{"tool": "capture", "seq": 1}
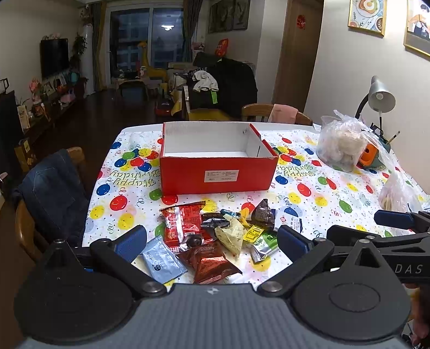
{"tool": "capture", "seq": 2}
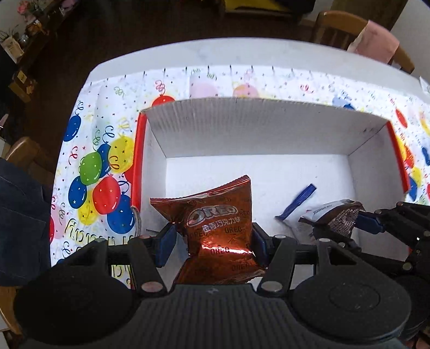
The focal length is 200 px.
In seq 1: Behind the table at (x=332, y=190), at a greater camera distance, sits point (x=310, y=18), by 135.5 cm.
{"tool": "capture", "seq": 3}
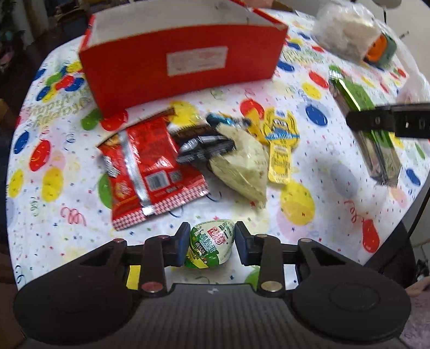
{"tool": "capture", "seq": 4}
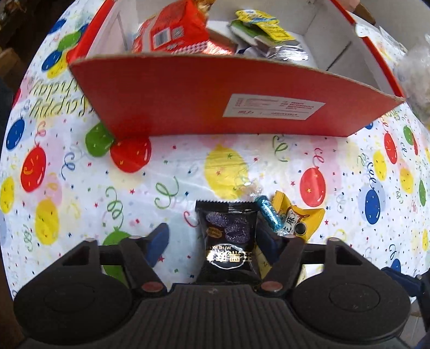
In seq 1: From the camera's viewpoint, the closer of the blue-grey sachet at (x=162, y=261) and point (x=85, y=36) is the blue-grey sachet at (x=162, y=261).
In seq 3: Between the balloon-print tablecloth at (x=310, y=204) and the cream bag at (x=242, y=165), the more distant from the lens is the balloon-print tablecloth.
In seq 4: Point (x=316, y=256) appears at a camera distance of 8.5 cm.
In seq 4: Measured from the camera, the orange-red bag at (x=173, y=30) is 14.1 cm away.
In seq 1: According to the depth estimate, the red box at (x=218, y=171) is 47.5 cm from the camera.
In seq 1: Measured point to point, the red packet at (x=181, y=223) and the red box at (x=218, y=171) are 15.1 cm apart.
